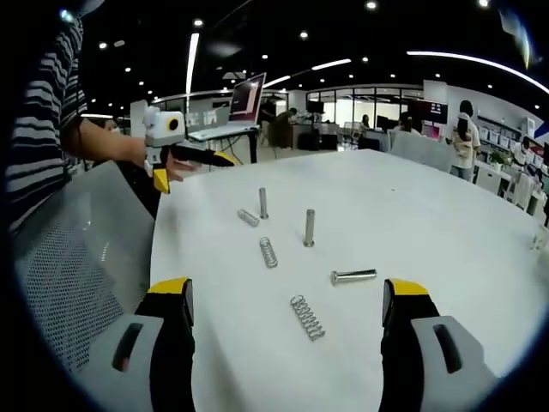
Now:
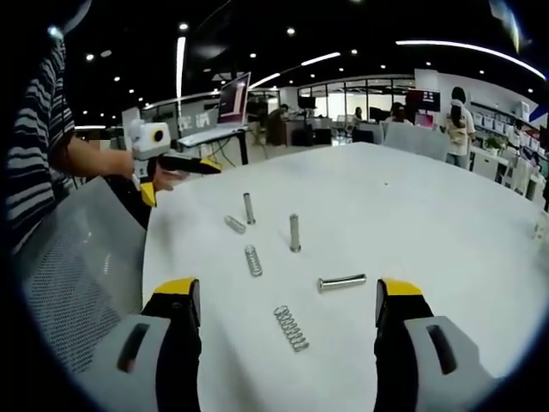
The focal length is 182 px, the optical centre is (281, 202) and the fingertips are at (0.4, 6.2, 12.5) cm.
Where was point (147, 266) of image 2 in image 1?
[154, 255]
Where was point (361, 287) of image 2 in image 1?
[372, 282]
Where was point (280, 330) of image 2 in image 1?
[296, 319]
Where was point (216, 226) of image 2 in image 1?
[229, 218]
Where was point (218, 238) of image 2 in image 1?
[231, 230]
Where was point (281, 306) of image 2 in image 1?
[297, 296]
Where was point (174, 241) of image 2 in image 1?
[182, 234]
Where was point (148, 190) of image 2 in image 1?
[162, 175]
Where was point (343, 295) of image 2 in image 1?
[356, 289]
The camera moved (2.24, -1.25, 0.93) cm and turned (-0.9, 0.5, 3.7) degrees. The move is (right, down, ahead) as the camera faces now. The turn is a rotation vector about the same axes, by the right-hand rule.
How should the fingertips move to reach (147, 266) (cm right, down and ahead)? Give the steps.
Same point in image 1: (154, 255)
Lens distortion: too large to triangulate
Depth ≈ 23.2 cm
Right of the camera ≈ -22.9 cm
Down from the camera ≈ 10.8 cm
Offset = (right, down, depth) - fingertips = (-22.9, 10.8, 23.2) - (0.4, 6.2, 12.5) = (-23.3, 4.6, 10.7) cm
Would closing now pinch that exact spot? no
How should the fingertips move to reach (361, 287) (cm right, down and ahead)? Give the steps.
Same point in image 1: (372, 282)
Lens distortion: large, but it mostly cancels out here
Without the rotation = (372, 282) rotated by (0.9, -0.5, -3.7) degrees = (374, 272)
Parallax in y = 272 - 287 = -15 px
Pixels from centre = 272 - 202 = 70 px
Depth = (focal length * move down - pixels from centre * move ahead) / parallax = (182 * (-1.25) - 70 * 0.93) / (-15) = (-227.5 - 65.1) / (-15) = -292.6 / (-15) = 19.5 cm
Right of the camera ≈ 10.1 cm
Down from the camera ≈ 10.7 cm
Offset = (right, down, depth) - fingertips = (10.1, 10.7, 19.5) - (0.4, 6.2, 12.5) = (9.7, 4.5, 7.0) cm
Would closing now pinch that exact spot? no
